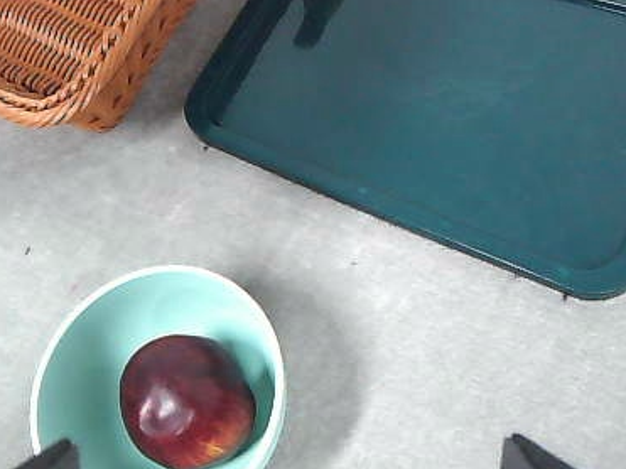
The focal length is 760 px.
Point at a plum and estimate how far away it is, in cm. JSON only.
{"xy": [188, 402], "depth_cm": 32.8}
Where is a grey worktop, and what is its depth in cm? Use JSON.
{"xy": [446, 436], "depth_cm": 34.9}
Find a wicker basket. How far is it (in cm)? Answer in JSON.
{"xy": [49, 4], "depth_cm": 50.6}
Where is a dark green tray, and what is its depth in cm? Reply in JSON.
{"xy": [471, 98], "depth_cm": 40.4}
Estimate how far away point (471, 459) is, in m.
0.342
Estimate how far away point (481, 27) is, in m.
0.418
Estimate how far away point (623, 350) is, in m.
0.342
